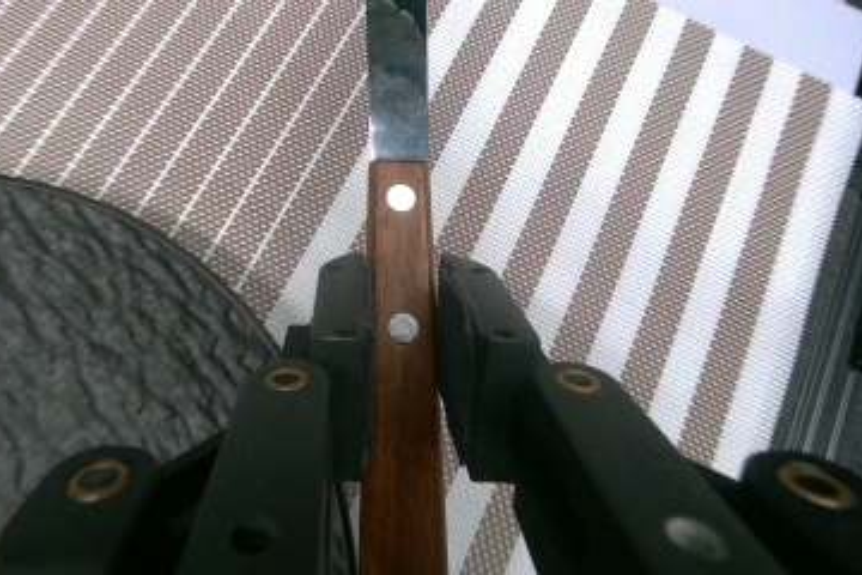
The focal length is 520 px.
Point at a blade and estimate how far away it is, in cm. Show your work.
Position in the image: (405, 27)
Edge pixels: (370, 81), (425, 79)
Apparent size = sqrt((425 - 370)^2 + (81 - 79)^2) = 55 px
True size: about 1.1 cm
Depth = focal length * true size / apparent size = 520 * 1.1 / 55 = 10.4 cm
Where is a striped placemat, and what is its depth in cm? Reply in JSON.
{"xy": [645, 152], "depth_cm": 17.4}
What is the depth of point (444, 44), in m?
0.178
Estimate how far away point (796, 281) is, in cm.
16.7
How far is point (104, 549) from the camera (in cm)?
4.9
